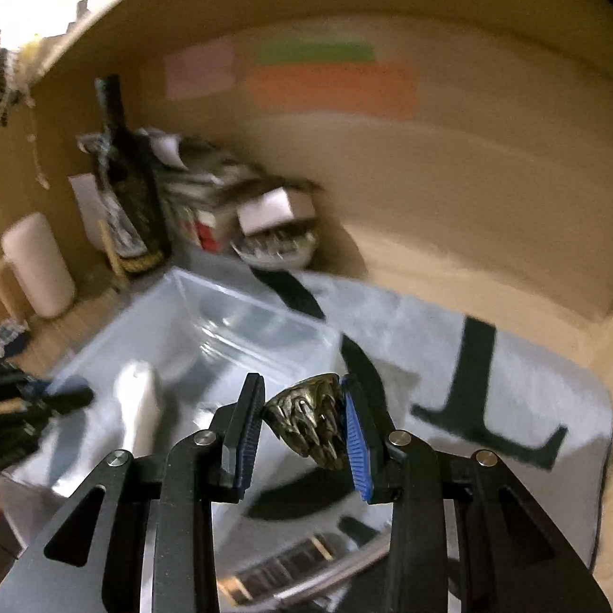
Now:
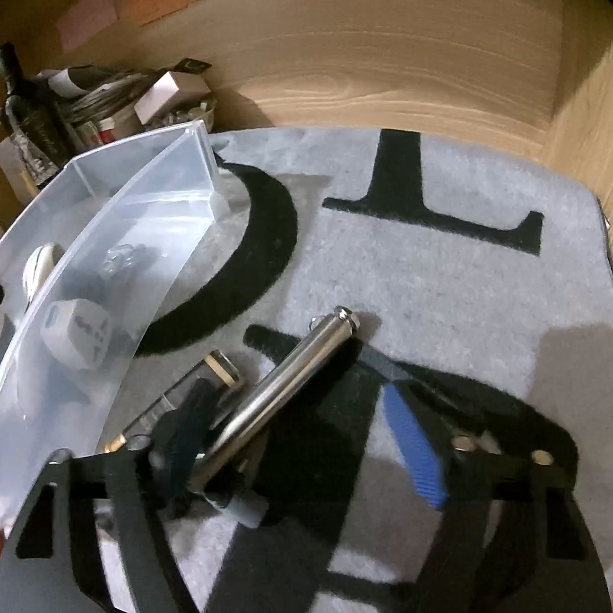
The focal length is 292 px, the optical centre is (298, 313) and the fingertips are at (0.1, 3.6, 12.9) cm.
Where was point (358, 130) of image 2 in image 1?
[446, 313]
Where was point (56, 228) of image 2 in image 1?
[149, 339]
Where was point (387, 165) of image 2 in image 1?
[464, 372]
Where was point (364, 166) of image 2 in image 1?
[447, 369]
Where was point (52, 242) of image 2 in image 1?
[148, 363]
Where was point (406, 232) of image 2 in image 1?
[465, 450]
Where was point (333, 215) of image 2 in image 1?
[416, 424]
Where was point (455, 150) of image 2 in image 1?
[520, 356]
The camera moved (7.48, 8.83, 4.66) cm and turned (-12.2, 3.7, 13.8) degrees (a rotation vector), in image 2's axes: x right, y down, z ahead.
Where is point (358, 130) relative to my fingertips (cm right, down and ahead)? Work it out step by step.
Match in image 1: (446, 313)
Lens distortion: too large to triangulate
Depth ≈ 25.7 cm
Right of the camera ≈ 6.3 cm
Down from the camera ≈ -19.0 cm
From the fingertips = (right, down, depth) - fingertips = (6.3, -19.0, 25.7) - (0.1, 3.6, 12.9) = (6.2, -22.6, 12.8) cm
Is that point where the fingertips would close? no
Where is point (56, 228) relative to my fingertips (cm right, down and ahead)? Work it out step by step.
Match in image 1: (149, 339)
Lens distortion: too large to triangulate
Depth ≈ 19.2 cm
Right of the camera ≈ -22.5 cm
Down from the camera ≈ -7.9 cm
From the fingertips = (right, down, depth) - fingertips = (-22.5, -7.9, 19.2) - (0.1, 3.6, 12.9) = (-22.6, -11.5, 6.3) cm
Is that point where the fingertips would close? no
